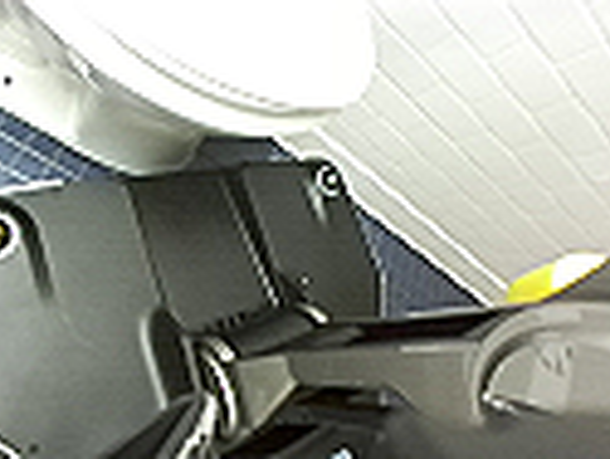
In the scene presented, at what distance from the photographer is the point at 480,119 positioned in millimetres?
920

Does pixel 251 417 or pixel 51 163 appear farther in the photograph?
pixel 51 163

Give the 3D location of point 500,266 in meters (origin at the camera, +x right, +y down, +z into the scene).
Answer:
(0.576, 0.110, 1.360)

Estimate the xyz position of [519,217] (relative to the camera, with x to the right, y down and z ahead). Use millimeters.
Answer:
(531, -30, 1147)

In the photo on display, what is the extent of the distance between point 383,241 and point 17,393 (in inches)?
42.05

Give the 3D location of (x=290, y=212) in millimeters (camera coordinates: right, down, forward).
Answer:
(-26, -29, 741)

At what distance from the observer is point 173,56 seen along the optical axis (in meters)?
0.45

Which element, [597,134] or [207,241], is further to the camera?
[597,134]

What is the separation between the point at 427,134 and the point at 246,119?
1.869 feet

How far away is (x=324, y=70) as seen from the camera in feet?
1.90

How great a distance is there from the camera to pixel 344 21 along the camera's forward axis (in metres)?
0.63

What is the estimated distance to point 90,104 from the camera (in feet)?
2.68

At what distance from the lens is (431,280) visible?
1455 millimetres

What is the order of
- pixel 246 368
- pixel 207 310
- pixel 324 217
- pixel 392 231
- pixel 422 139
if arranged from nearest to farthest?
pixel 246 368 → pixel 207 310 → pixel 324 217 → pixel 422 139 → pixel 392 231

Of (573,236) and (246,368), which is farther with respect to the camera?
(573,236)

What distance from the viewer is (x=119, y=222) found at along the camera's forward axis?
0.54 meters

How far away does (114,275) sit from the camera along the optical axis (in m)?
0.52

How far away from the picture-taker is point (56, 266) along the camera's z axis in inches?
18.78

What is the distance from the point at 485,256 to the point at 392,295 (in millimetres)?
299

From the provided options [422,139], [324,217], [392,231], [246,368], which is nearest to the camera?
[246,368]

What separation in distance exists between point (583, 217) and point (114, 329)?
3.462ft

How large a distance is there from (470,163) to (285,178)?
19.65 inches

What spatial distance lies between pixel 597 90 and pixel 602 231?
1.448 ft
